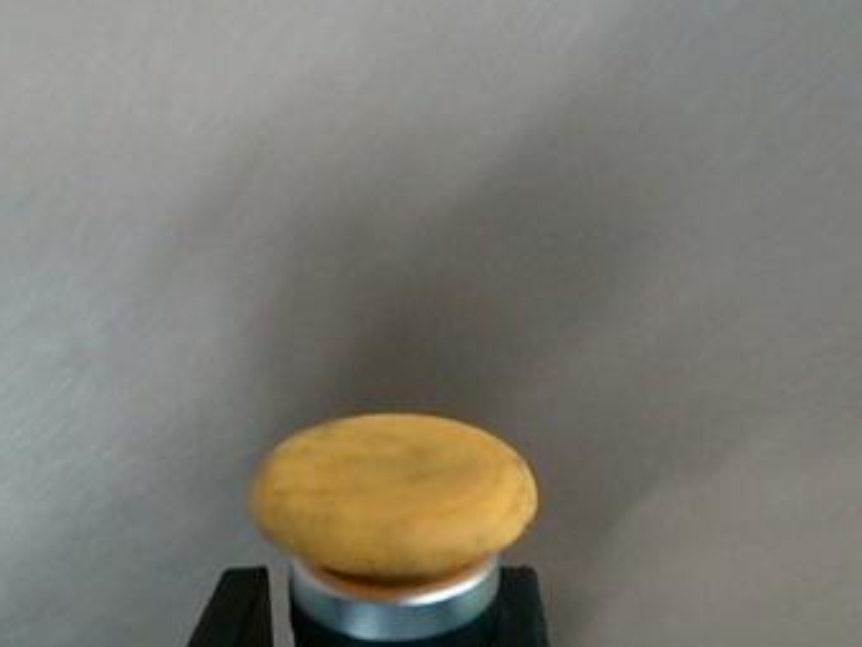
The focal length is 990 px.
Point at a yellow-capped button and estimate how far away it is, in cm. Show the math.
Location: (399, 498)
Edge pixels: (252, 499), (536, 499)
Apparent size = 536 − 252 = 284 px
True size ≈ 3.7 cm
Distance = focal length × true size ÷ apparent size = 990 × 3.7 ÷ 284 = 12.9 cm
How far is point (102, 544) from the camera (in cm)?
17.9
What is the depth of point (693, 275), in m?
0.169
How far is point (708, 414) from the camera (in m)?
0.174
